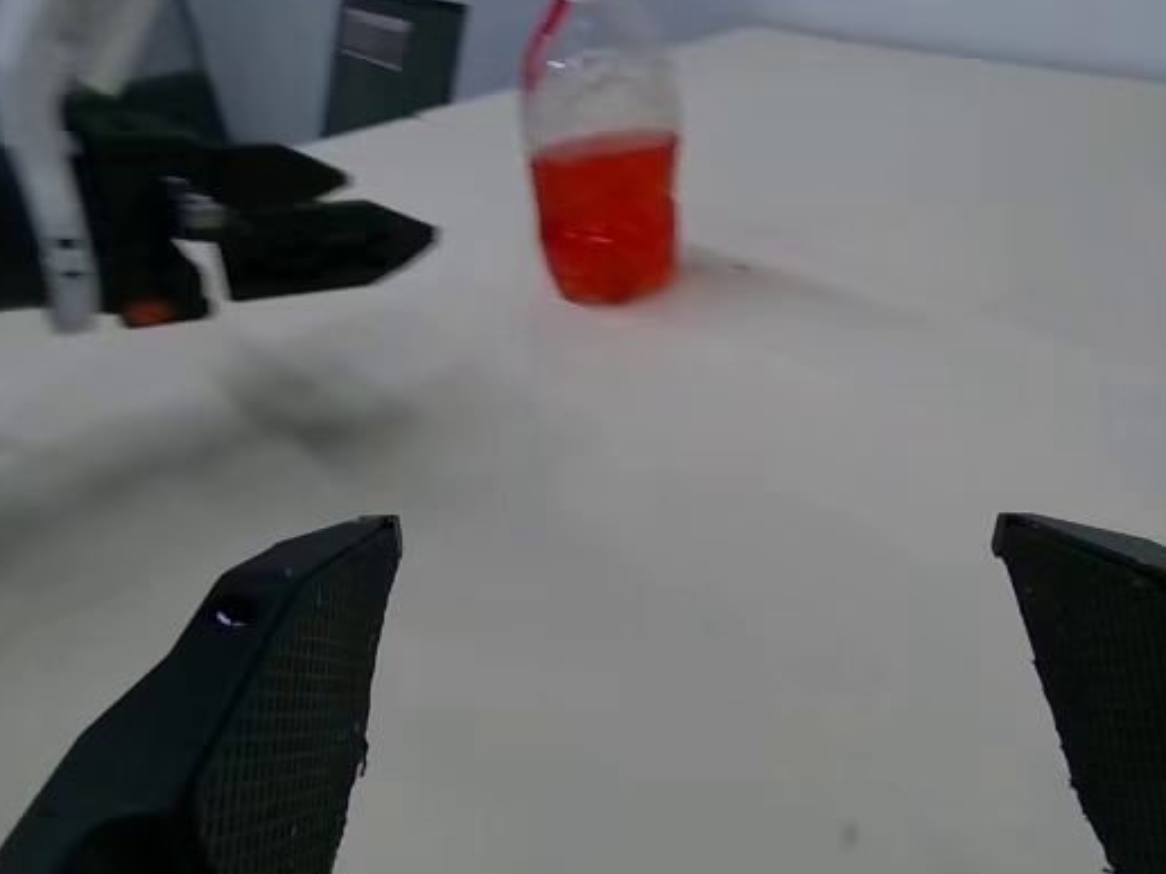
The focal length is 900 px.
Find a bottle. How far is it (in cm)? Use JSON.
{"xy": [602, 100], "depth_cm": 36.1}
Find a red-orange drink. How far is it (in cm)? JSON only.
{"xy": [602, 186], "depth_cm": 37.7}
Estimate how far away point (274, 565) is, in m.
0.080
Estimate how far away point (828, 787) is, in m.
0.204
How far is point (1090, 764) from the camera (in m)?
0.085
